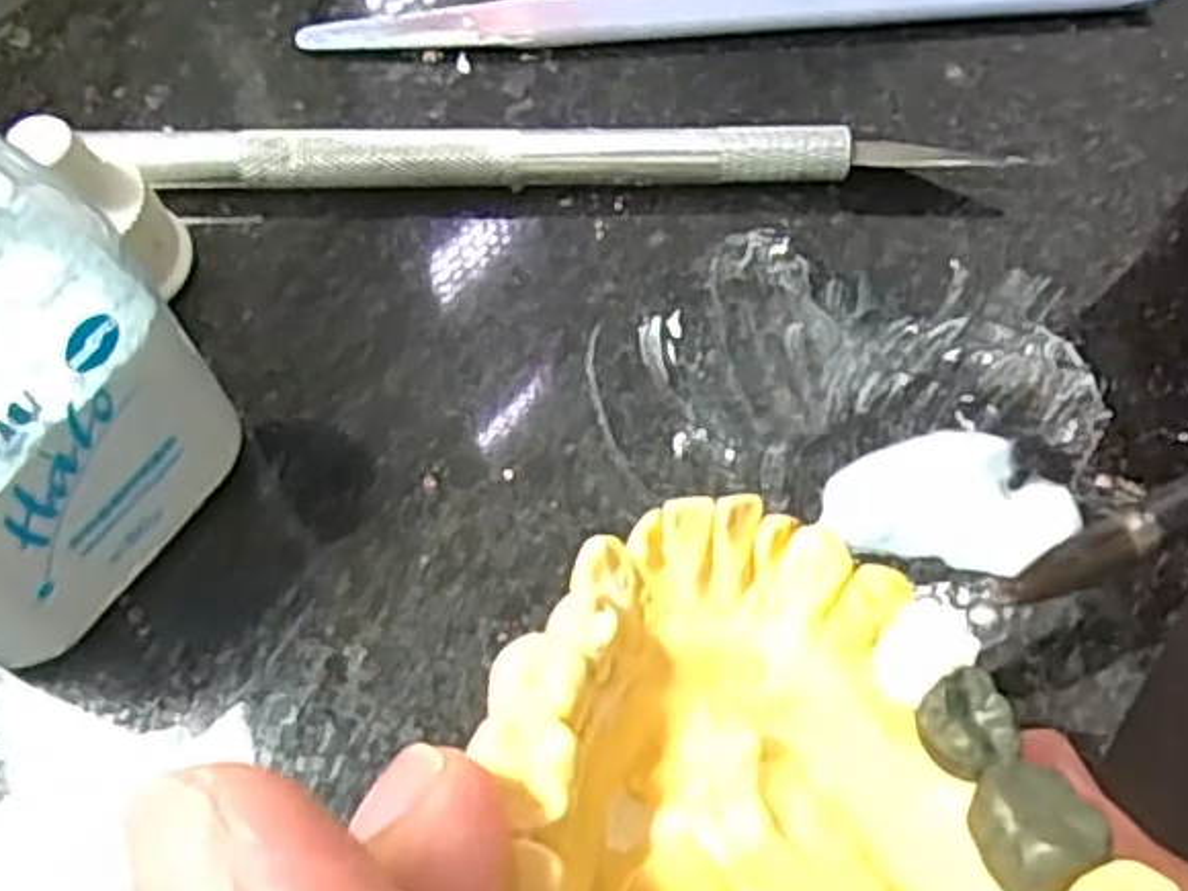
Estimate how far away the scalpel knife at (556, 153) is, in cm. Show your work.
Edge pixels: (133, 171), (1027, 159)
Real span across the view ≈ 13.2 cm
Apparent span = √((1027 - 133)² + (171 - 159)²) = 894 px
Focal length ≈ 1140 px
Distance from the camera = focal length × real span / apparent span = 1140 × 13.2 / 894 = 16.8 cm
